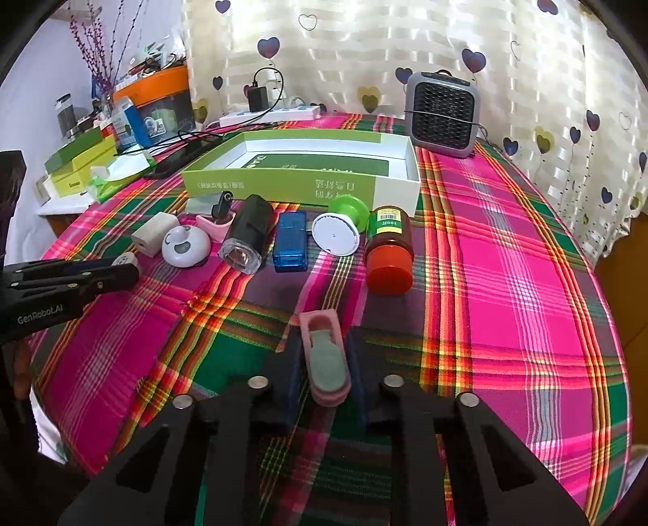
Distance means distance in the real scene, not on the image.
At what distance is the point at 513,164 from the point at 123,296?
617mm

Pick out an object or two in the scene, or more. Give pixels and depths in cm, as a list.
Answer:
- red-capped bottle (388,249): 13.6 cm
- black torch (247,233): 15.6 cm
- blue box (290,241): 16.4 cm
- grey mini heater (444,113): 28.1 cm
- white-and-green disc (338,231): 15.8 cm

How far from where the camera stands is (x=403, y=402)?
0.065 m

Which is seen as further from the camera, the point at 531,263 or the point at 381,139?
the point at 381,139

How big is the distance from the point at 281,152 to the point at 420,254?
0.822ft

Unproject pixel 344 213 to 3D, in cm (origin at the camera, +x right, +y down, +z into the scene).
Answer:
(1.5, -4.0, 16.8)

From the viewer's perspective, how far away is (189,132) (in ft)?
1.845

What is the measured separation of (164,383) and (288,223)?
0.136 m

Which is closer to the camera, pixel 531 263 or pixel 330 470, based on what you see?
pixel 330 470

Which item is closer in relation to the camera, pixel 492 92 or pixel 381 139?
pixel 381 139

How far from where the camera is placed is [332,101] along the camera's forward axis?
0.535 metres

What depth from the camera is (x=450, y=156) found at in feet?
1.077

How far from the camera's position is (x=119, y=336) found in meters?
0.127

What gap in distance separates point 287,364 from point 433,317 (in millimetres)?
91

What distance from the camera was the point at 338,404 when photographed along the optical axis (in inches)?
3.73

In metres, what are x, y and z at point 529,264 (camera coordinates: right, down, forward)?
(0.179, -0.006, 0.160)

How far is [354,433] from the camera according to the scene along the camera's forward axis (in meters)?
0.094

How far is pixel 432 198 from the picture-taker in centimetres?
22.8
